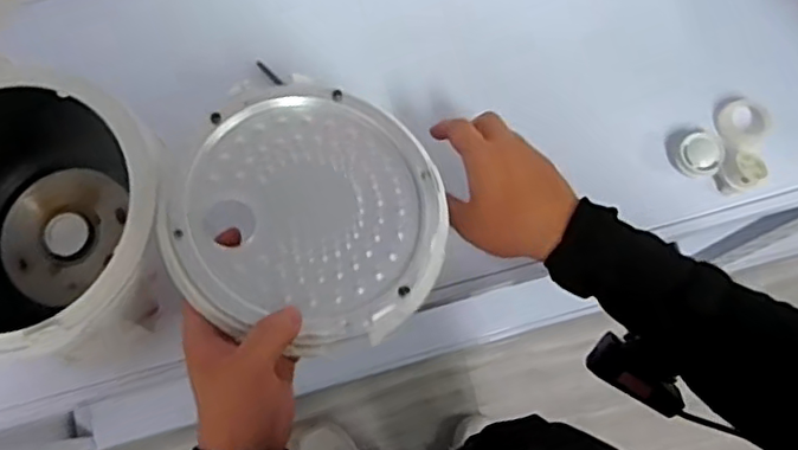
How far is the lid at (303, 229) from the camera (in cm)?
50.7
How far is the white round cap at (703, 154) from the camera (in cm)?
66.6
